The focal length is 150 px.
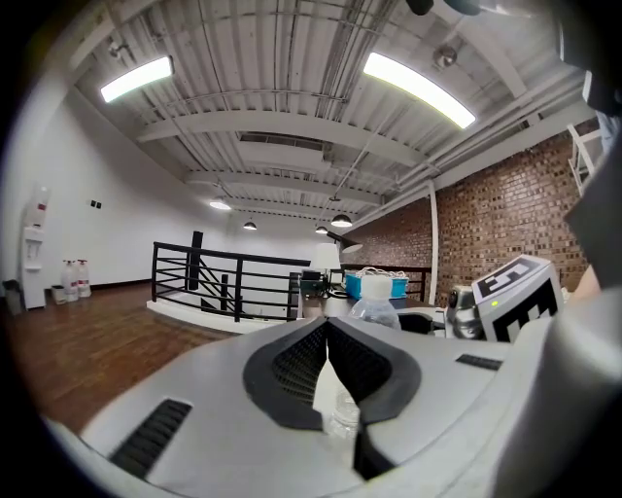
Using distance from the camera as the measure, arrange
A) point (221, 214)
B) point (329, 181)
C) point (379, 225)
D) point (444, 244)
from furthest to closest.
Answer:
point (221, 214)
point (379, 225)
point (329, 181)
point (444, 244)

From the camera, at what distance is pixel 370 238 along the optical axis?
158.81 inches

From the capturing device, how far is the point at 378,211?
11.850ft

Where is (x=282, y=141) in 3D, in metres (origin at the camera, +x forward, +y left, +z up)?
(1.864, 0.537, 1.542)

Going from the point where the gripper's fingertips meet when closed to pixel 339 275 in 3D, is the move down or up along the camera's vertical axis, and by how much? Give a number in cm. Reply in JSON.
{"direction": "down", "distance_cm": 24.0}

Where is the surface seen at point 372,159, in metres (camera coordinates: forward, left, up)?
(2.339, -0.972, 1.572)

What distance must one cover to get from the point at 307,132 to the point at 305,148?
287 millimetres

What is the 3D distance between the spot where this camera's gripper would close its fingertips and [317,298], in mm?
822

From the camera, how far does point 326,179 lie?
321.0 cm

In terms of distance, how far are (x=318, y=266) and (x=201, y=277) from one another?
3.430 metres

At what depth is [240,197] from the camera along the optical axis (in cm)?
425.3

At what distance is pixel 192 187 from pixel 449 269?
18.431 feet

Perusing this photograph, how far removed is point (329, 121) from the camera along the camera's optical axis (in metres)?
1.612

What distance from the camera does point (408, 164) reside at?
1986mm

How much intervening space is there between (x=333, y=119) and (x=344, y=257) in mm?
4627

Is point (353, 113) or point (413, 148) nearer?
point (353, 113)

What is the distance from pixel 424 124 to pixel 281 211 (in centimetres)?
420.6

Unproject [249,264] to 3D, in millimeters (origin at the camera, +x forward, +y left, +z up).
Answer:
(4903, 2468, -644)

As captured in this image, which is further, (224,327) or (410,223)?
(410,223)

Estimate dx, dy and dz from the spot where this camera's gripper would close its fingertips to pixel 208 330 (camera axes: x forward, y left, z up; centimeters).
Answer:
(127.5, 134.2, -96.8)

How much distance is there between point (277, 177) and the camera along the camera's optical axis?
3154 mm

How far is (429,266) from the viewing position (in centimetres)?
211.8

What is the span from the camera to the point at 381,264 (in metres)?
3.413

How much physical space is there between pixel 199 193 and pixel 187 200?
1.661 feet

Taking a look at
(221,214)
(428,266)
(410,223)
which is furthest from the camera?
(221,214)

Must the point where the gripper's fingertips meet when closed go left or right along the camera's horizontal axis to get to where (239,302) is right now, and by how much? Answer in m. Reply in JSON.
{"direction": "left", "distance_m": 0.954}
